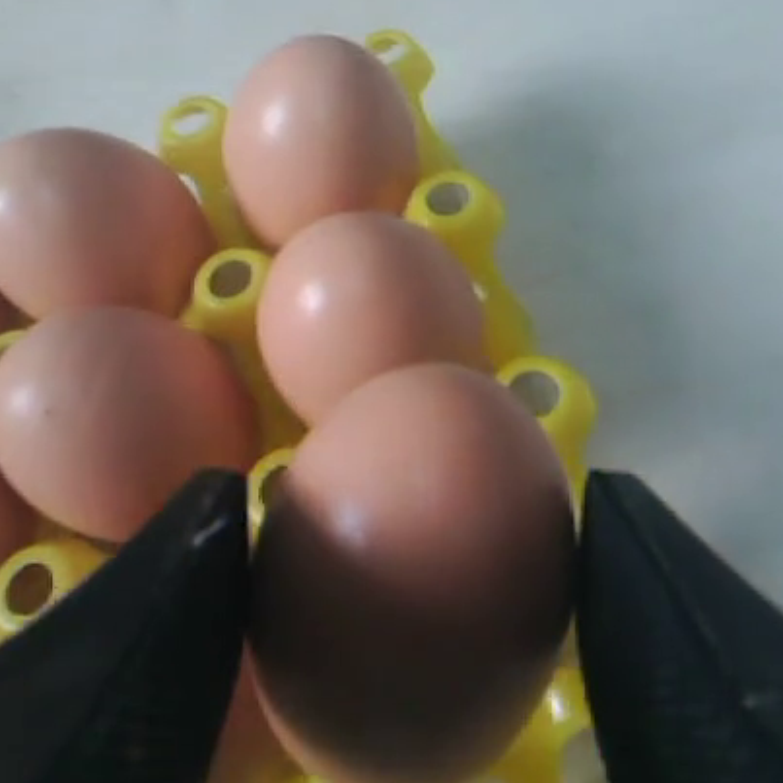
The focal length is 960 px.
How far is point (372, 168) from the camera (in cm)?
18.6
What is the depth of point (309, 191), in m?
0.185
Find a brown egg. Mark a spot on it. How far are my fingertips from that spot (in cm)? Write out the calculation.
Where the fingertips would meet: pixel (420, 539), depth ≈ 12.0 cm
Brown egg: pixel (412, 566), depth ≈ 10.4 cm
Forward = object depth - fingertip depth = 10.4 - 12.0 = -1.6 cm
Right of the fingertips ≈ -0.1 cm
Down from the fingertips ≈ -0.1 cm
Distance = √(forward² + right² + down²) = √((-1.6)² + (-0.1)² + (-0.1)²) = 1.6 cm
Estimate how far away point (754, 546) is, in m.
0.200
